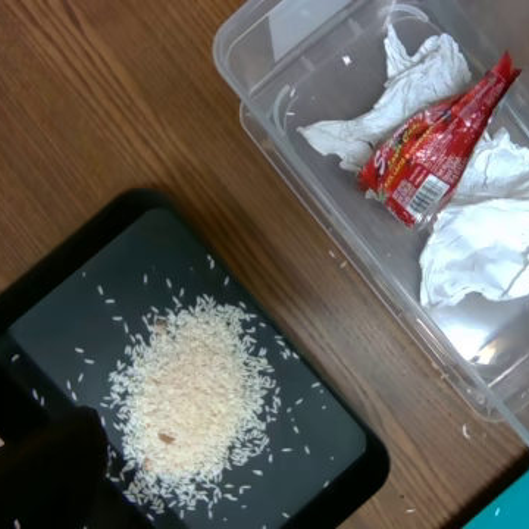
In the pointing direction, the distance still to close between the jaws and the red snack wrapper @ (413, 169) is 271 millimeters.
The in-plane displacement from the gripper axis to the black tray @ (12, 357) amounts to 235 millimeters left and 139 millimeters down.
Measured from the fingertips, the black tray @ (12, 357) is 343 millimeters away.
